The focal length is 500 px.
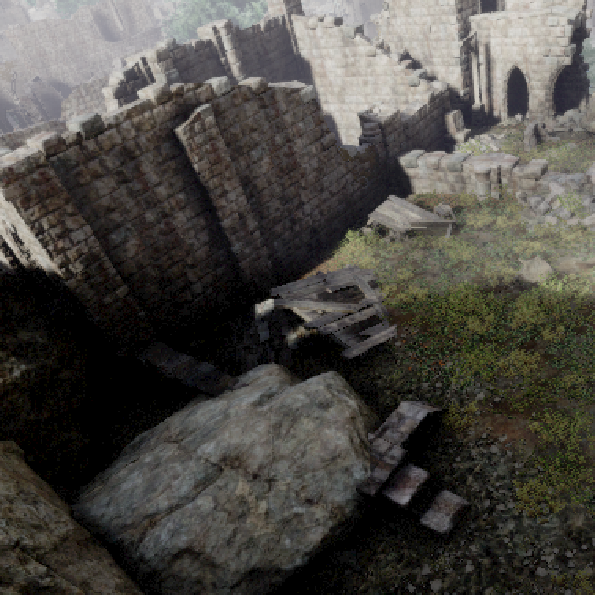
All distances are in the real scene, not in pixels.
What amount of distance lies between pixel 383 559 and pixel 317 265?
516 inches

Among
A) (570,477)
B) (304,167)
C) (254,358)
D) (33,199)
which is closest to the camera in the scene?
(570,477)

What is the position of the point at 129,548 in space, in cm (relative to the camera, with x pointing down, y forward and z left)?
(497, 1003, 322)

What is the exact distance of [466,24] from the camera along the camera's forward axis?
28.0m

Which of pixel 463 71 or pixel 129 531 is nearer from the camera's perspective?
pixel 129 531

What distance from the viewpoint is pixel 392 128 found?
2295 cm

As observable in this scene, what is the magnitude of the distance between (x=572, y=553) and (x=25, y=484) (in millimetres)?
10245

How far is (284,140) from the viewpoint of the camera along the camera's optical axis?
19.4m

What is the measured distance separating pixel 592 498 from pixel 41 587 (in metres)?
9.38

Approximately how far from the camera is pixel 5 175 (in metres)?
13.5

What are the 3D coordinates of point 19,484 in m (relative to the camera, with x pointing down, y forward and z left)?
(3.58, 10.08, 5.14)

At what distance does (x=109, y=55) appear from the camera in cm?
8648

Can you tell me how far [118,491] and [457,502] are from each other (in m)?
7.16

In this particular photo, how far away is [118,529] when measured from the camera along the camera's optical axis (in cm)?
1034

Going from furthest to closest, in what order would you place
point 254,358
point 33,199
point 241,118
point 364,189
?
point 364,189, point 241,118, point 254,358, point 33,199

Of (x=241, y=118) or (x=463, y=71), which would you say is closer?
(x=241, y=118)

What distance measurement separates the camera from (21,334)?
47.3ft

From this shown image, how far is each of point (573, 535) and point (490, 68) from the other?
27.2 m

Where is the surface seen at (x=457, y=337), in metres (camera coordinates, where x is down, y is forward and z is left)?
(1.17, 13.87, -4.63)

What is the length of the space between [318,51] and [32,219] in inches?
824

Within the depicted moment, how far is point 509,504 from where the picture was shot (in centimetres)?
905

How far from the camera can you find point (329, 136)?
20.8 meters

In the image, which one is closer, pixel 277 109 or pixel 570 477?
pixel 570 477
